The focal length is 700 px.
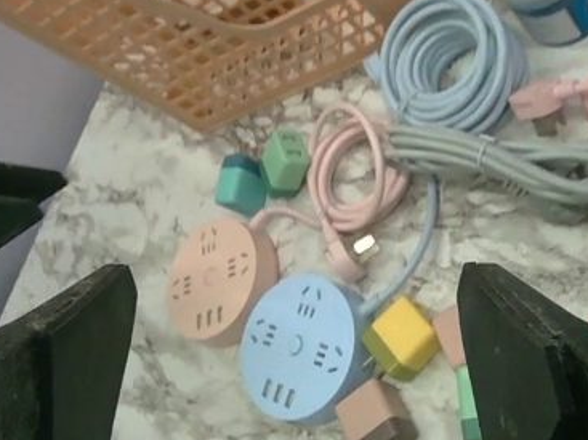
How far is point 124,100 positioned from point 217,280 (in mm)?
345

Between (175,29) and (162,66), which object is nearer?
(175,29)

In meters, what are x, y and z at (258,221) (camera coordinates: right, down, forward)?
(-0.030, 0.001, 0.609)

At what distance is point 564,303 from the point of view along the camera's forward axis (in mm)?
432

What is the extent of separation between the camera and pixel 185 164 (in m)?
0.725

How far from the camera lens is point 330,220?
1.811 ft

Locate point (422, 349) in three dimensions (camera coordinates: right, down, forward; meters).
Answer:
(0.085, 0.085, 0.459)

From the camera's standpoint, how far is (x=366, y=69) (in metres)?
0.555

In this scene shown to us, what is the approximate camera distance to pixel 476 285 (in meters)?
0.130

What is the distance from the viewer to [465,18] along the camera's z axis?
1.627 ft

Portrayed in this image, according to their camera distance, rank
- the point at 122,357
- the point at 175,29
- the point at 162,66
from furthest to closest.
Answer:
the point at 162,66
the point at 175,29
the point at 122,357

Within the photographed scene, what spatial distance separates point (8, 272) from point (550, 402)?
895 mm

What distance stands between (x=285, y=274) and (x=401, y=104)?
173 mm

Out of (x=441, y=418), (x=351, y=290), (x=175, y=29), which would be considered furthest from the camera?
(x=175, y=29)

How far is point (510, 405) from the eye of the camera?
111mm

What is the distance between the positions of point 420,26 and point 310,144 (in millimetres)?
149

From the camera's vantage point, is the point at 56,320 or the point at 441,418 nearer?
the point at 56,320

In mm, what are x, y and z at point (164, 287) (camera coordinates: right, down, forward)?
(-125, 64, 683)

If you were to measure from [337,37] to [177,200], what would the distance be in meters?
0.247

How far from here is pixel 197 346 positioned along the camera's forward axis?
62.7 cm

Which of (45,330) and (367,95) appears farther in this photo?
(367,95)

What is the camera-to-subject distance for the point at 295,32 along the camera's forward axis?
22.68 inches

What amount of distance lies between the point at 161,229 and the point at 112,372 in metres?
0.589
